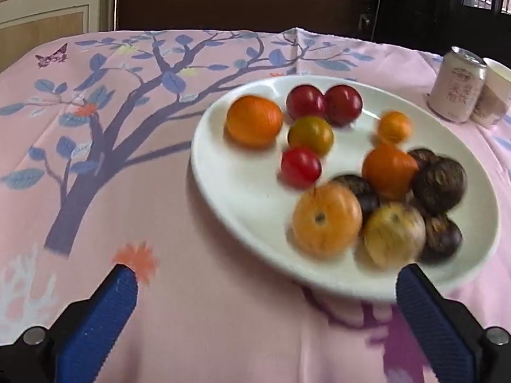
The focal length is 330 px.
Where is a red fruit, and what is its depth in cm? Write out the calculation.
Location: (301, 167)
Edge pixels: (280, 167), (321, 167)
Span in pixels = 321 - 280 = 41 px
Actual span ≈ 3.0 cm
Distance = focal length * actual span / span in pixels = 330 * 3.0 / 41 = 24.1 cm
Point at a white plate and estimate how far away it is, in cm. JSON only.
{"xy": [236, 180], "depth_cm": 24.8}
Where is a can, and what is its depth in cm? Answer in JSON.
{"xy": [460, 79], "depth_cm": 34.5}
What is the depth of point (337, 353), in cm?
16.5
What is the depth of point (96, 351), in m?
0.077
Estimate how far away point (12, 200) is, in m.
0.209
